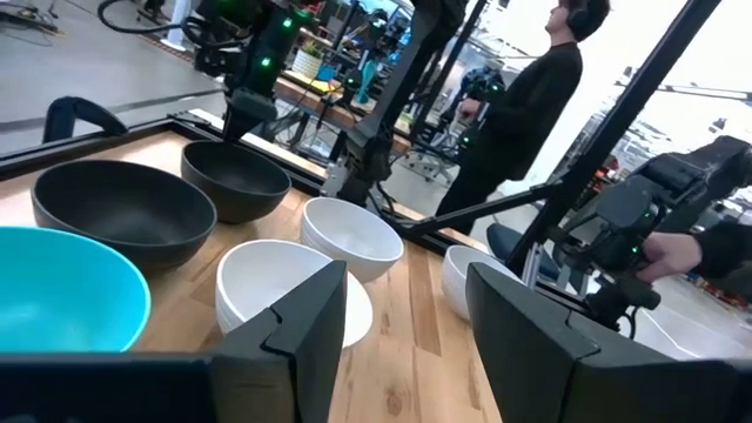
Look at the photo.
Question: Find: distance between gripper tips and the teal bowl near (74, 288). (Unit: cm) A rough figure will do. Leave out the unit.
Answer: 31

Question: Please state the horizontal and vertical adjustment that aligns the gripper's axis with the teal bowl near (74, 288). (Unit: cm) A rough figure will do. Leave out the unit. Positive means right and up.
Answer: [-25, -10]

